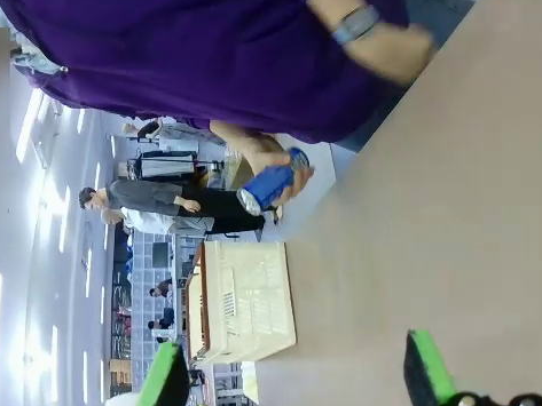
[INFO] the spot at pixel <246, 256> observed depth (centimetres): 90
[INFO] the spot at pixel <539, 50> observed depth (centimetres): 32
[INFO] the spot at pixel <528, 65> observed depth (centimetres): 33
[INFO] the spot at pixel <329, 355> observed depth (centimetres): 77
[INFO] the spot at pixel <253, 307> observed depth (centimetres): 85
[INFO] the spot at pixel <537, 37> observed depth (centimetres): 31
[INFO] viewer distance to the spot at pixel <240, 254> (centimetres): 90
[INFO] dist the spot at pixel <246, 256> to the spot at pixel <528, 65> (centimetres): 69
